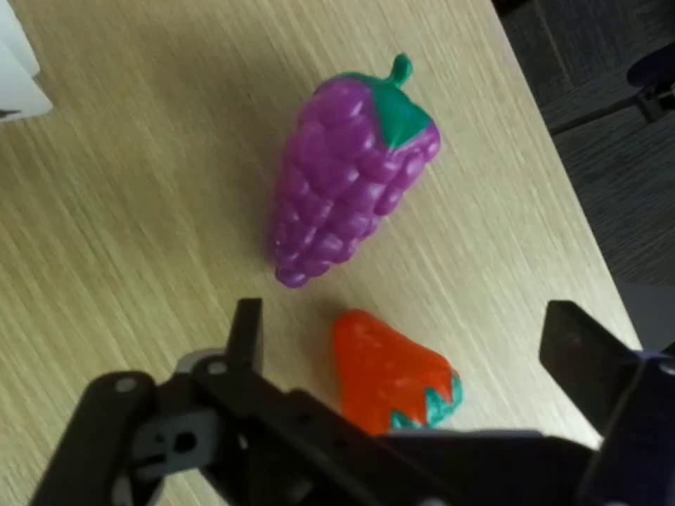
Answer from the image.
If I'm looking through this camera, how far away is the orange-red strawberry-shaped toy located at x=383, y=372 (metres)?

0.175 m

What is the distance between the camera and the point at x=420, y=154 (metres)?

0.170 m

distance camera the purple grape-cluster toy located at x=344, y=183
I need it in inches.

6.6 in

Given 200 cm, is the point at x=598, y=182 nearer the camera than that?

yes

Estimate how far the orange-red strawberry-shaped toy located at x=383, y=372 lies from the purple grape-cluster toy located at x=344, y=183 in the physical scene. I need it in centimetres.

6.5 cm

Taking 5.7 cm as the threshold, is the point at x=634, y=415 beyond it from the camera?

yes

